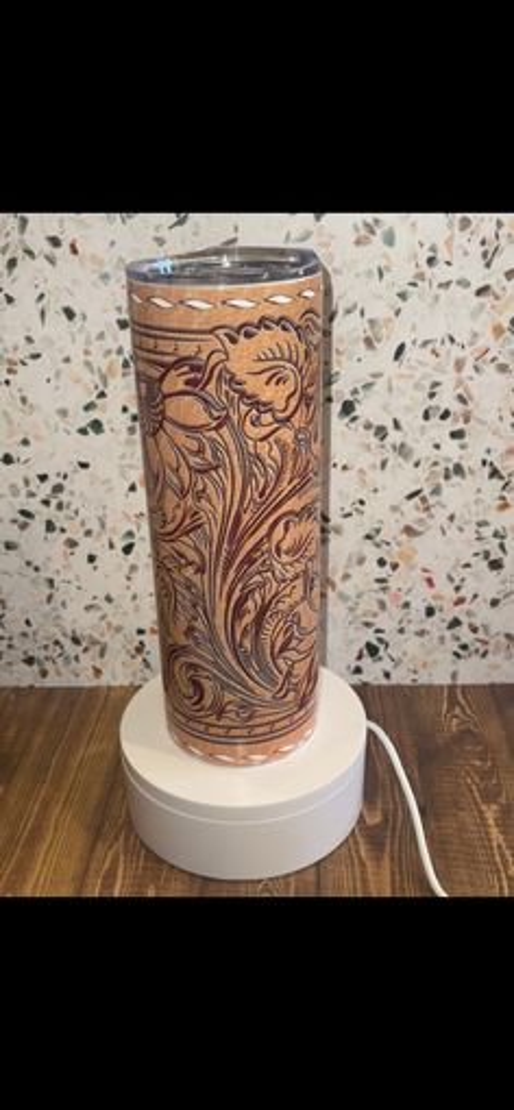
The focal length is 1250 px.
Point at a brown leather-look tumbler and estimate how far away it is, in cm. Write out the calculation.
Location: (231, 492)
Edges: (223, 249), (245, 762)
Size in pixels = sqrt((245 - 223)^2 + (762 - 249)^2) = 513 px
True size: about 20.6 cm
Distance = focal length * true size / size in pixels = 1250 * 20.6 / 513 = 50.2 cm
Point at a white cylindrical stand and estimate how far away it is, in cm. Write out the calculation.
Location: (245, 795)
Edges: (129, 799), (362, 784)
Size in pixels = sqrt((362 - 129)^2 + (799 - 784)^2) = 233 px
True size: about 10.1 cm
Distance = focal length * true size / size in pixels = 1250 * 10.1 / 233 = 54.2 cm
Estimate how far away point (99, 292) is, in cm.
57.7
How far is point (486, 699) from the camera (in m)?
0.660
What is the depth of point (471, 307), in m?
0.582
